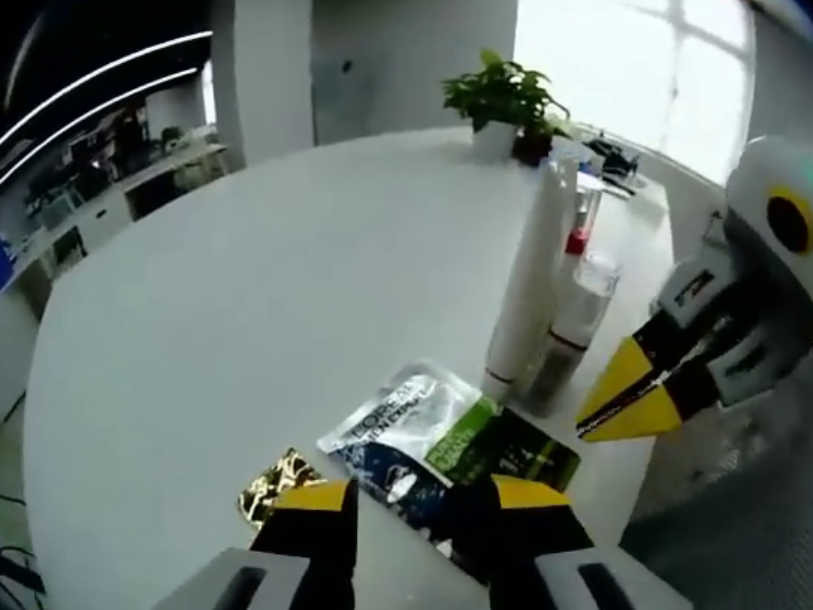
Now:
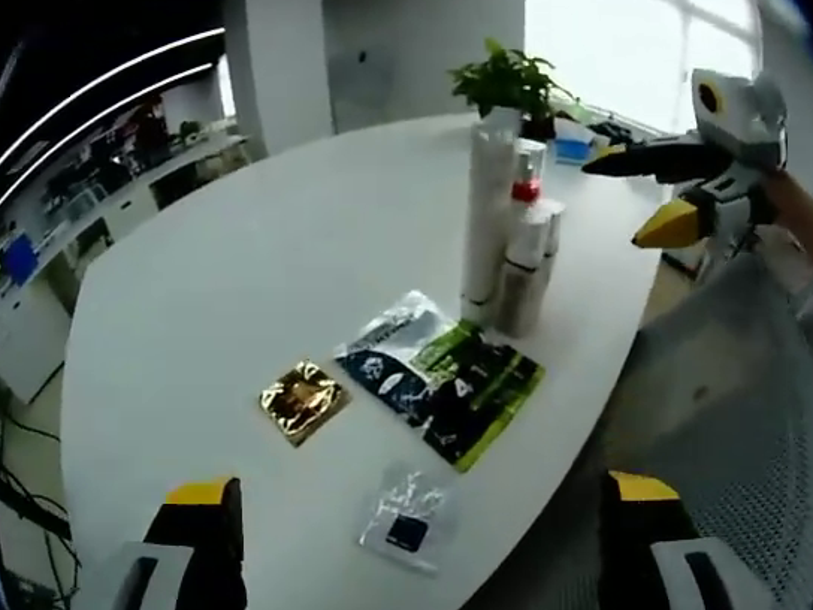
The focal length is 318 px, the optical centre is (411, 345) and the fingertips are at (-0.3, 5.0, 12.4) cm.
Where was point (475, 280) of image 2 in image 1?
[508, 356]
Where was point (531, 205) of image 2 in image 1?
[583, 261]
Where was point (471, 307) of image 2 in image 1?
[496, 383]
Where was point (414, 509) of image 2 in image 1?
out of view
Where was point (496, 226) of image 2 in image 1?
[546, 293]
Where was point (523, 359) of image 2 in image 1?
[556, 446]
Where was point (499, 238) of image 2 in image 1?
[546, 305]
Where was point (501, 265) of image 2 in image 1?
[543, 338]
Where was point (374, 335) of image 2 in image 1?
[375, 420]
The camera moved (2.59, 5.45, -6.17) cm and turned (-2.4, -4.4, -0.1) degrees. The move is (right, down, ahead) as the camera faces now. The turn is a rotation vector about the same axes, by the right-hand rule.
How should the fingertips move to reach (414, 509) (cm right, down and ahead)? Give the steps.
Match in image 1: out of view, so can't triangulate
Estimated depth ≈ 19.2 cm
Right of the camera ≈ 0.1 cm
Down from the camera ≈ 10.9 cm
Offset = (right, down, depth) − fingertips = (0.1, 10.9, 19.2) − (-0.3, 5.0, 12.4) = (0.4, 5.9, 6.8) cm
Between the fingers? no
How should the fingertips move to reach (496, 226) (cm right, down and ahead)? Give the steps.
Match in image 1: (546, 293)
Lens distortion: small
Without the rotation = (546, 293) rotated by (2.4, 4.4, 0.1) degrees = (577, 277)
Parallax in x = 577 − 496 = 81 px
Pixels from centre = 577 − 411 = 166 px
Depth = (focal length × move right − pixels from centre × move ahead) ÷ parallax = (318 × 2.59 − 166 × (-6.17)) ÷ 81 = (823.62 − (-1024.22)) ÷ 81 = 1847.84 ÷ 81 = 22.8 cm
Right of the camera ≈ 6.6 cm
Down from the camera ≈ -9.2 cm
Offset = (right, down, depth) − fingertips = (6.6, -9.2, 22.8) − (-0.3, 5.0, 12.4) = (6.9, -14.2, 10.4) cm
Between the fingers? no
